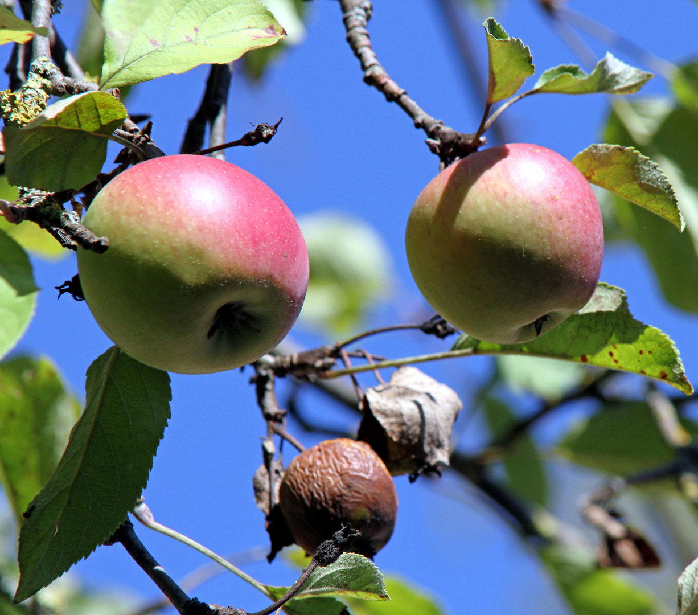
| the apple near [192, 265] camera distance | 0.27 meters |
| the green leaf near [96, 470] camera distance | 0.32 meters |
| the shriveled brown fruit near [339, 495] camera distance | 0.33 meters |
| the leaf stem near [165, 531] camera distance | 0.33 meters |
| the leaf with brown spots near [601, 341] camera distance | 0.34 meters |
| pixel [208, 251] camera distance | 0.28 meters |
